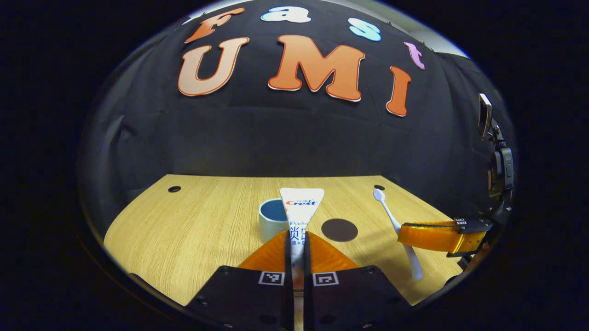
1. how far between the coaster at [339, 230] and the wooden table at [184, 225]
44.5 cm
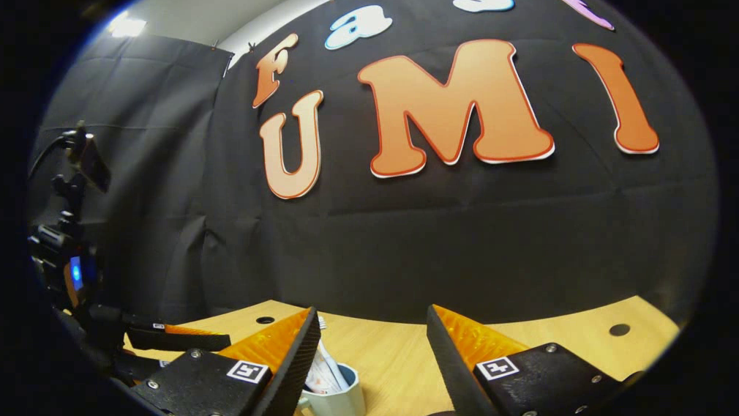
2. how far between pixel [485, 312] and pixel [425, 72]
57.8 cm
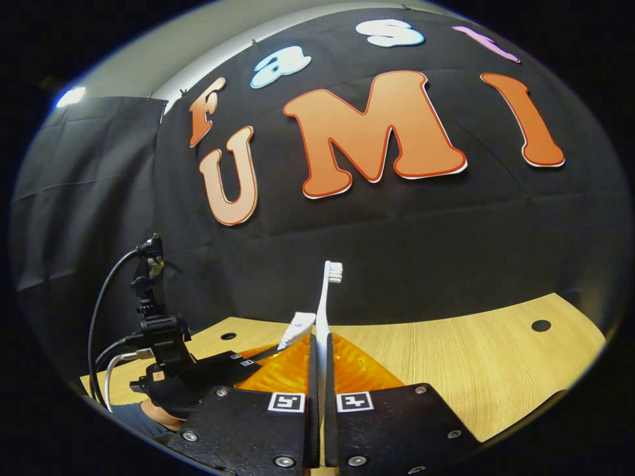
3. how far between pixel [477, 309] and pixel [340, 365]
47.6 cm
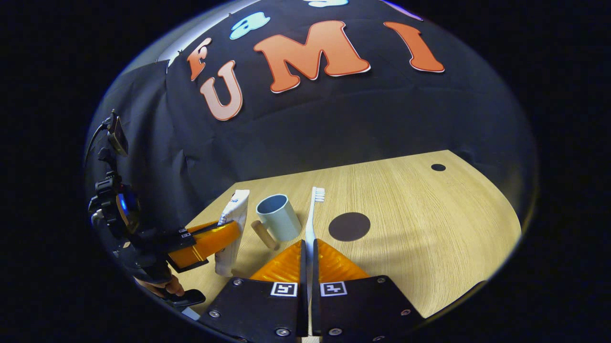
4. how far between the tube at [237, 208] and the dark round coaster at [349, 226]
21.9 cm
